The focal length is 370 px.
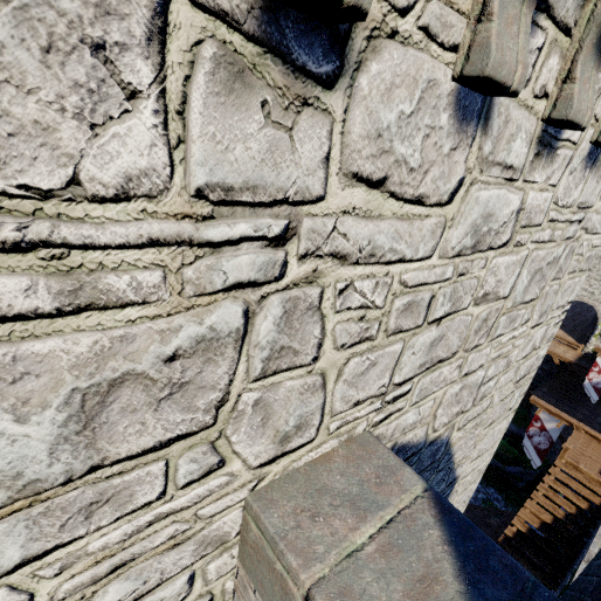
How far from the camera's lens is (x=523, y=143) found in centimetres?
216

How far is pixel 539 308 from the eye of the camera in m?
3.86

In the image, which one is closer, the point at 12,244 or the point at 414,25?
the point at 12,244

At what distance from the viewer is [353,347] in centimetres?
197

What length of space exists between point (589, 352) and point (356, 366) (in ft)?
121

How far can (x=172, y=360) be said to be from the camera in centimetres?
131

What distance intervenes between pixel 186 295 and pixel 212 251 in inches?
6.4

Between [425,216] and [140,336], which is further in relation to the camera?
[425,216]

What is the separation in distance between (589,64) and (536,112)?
14.8 inches

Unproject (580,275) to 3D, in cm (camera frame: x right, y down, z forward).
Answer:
(340, -30, 436)

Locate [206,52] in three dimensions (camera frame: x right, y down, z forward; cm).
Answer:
(-23, -62, 98)

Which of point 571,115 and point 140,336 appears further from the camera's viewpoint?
point 571,115

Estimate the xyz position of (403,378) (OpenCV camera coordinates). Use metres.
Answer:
(0.71, 0.54, 2.51)

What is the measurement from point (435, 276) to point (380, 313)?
47 centimetres

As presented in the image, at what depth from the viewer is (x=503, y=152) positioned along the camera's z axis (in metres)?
2.06

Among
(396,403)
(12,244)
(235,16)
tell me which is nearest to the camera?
(12,244)

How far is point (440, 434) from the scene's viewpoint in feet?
11.7

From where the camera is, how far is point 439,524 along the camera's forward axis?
1914 mm

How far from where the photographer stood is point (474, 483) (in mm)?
5842

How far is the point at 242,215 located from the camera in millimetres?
1236

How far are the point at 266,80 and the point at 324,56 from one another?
0.23m

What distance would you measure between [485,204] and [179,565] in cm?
255

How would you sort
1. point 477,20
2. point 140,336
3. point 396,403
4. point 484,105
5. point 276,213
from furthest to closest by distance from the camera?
point 396,403
point 484,105
point 477,20
point 276,213
point 140,336
